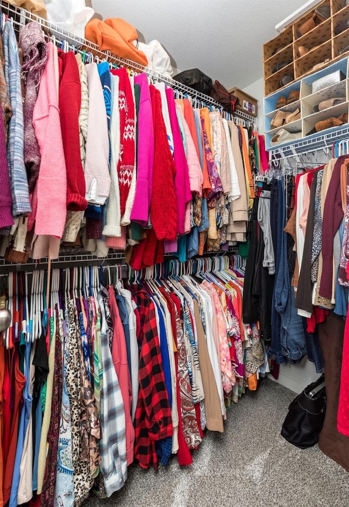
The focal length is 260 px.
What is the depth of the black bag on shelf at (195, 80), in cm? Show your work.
Edges: (173, 76), (210, 93)
True span across the line of sight ≈ 27.9 cm
Span in pixels = sqrt((210 - 173)^2 + (93 - 76)^2) = 41 px
Depth = focal length * true span / span in pixels = 260 * 27.9 / 41 = 176.9 cm
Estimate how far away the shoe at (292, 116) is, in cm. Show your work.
Edges: (284, 122), (300, 112)
True span across the line of sight ≈ 12.8 cm
Span in pixels = sqrt((300 - 284)^2 + (122 - 112)^2) = 19 px
Depth = focal length * true span / span in pixels = 260 * 12.8 / 19 = 175.2 cm
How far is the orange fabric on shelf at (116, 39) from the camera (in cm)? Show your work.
Edges: (84, 33), (147, 59)
True span across the line of sight ≈ 36.0 cm
Span in pixels = sqrt((147 - 84)^2 + (59 - 33)^2) = 68 px
Depth = focal length * true span / span in pixels = 260 * 36.0 / 68 = 137.6 cm
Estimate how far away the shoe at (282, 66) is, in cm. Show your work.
Edges: (271, 72), (291, 61)
True span across the line of sight ≈ 15.5 cm
Span in pixels = sqrt((291 - 271)^2 + (72 - 61)^2) = 23 px
Depth = focal length * true span / span in pixels = 260 * 15.5 / 23 = 175.2 cm
